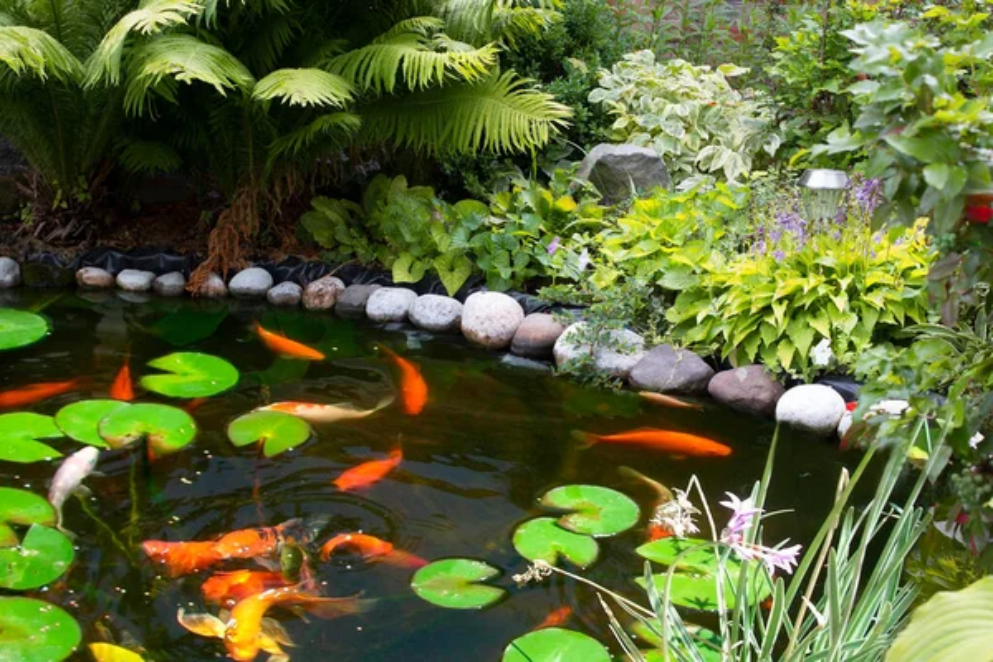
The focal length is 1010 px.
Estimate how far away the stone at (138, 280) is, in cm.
537.5
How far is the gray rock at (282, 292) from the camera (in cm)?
518.8
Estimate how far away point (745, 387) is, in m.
3.959
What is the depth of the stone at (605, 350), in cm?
425.0
